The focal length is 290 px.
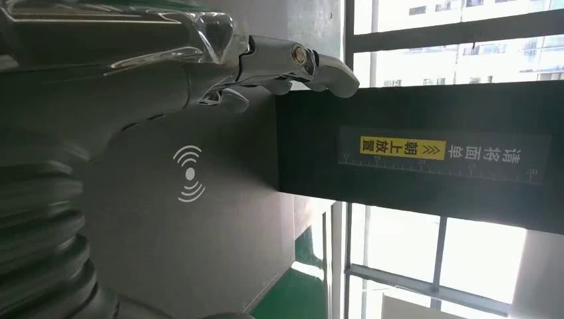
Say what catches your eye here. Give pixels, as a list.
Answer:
- yellow label (402, 147)

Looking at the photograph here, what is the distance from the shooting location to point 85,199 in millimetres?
195

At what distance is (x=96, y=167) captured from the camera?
0.661 ft
